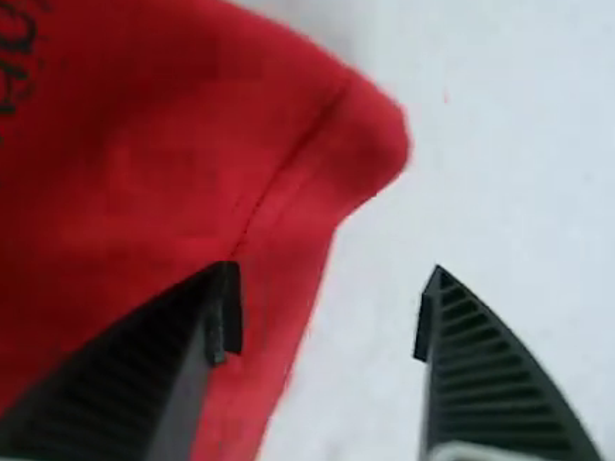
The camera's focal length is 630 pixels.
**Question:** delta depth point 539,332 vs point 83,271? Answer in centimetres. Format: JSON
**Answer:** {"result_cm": 3.0}

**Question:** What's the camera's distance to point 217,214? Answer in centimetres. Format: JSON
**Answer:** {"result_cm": 14.6}

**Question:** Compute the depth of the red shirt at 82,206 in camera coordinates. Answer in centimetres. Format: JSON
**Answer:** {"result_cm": 14.1}

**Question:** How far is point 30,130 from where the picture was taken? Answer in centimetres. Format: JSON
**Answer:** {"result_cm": 13.6}

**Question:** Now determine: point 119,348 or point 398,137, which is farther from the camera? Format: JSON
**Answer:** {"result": "point 398,137"}

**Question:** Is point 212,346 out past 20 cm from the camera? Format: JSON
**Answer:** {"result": false}

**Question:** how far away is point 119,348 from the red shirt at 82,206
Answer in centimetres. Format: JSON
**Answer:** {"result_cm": 4.9}

